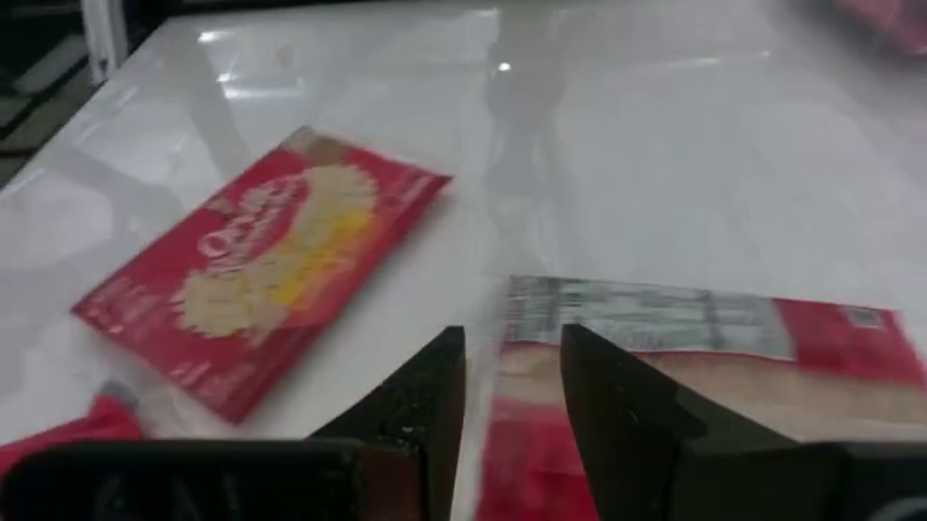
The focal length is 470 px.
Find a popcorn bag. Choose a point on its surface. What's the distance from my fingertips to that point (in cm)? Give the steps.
Where the fingertips would meet: pixel (510, 341), depth ~ 10.9 cm
Popcorn bag: pixel (223, 298), depth ~ 20.4 cm
Ahead = object depth - fingertip depth = 20.4 - 10.9 = 9.5 cm
Right of the fingertips ~ -11.6 cm
Down from the fingertips ~ -0.2 cm
Total distance = sqrt(ahead**2 + right**2 + down**2) = sqrt(9.5**2 + (-11.6)**2 + (-0.2)**2) = 15.0 cm
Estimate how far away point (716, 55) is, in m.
0.335
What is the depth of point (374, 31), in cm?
39.8
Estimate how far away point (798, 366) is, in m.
0.165
